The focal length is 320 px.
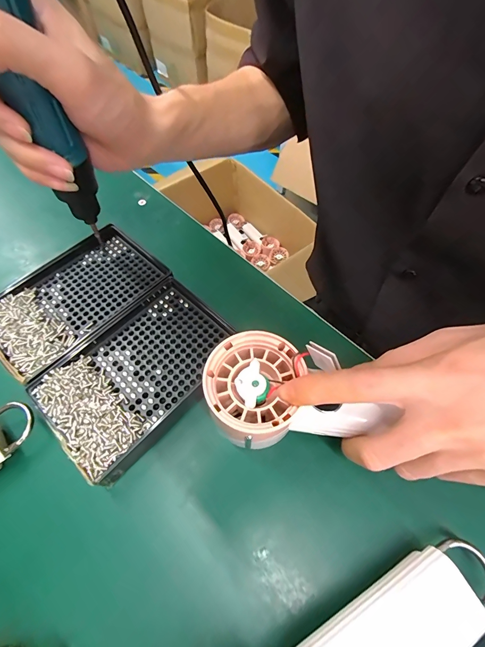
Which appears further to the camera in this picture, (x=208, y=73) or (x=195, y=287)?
(x=208, y=73)

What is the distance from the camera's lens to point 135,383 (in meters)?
0.233

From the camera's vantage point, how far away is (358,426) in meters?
0.195

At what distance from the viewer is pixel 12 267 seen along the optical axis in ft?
1.007

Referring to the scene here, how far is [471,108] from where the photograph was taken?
6.47 inches

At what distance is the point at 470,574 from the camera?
18.5cm

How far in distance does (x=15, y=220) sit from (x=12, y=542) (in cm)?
29.4

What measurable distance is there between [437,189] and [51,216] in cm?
35.2

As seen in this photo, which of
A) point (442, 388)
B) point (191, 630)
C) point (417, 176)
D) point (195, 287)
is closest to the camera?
point (442, 388)

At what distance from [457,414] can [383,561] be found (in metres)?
0.107

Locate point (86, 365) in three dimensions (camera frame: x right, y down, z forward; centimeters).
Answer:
(-11.7, 3.1, 23.9)

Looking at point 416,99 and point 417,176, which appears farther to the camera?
point 417,176

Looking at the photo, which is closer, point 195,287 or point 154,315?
point 154,315

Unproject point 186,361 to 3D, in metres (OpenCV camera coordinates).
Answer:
(-0.042, 0.028, 0.242)

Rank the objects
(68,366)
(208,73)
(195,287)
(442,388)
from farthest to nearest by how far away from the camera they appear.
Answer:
(208,73) > (195,287) > (68,366) > (442,388)

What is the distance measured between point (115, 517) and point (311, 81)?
0.333 metres

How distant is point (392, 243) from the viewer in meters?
0.254

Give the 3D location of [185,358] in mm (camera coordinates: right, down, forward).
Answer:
(-43, 26, 242)

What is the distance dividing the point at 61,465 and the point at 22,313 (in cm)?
12.3

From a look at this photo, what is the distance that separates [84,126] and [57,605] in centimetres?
28.0

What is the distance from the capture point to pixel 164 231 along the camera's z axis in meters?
0.331

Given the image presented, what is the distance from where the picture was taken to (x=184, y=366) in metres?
0.239

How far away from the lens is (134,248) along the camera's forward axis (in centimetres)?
29.9
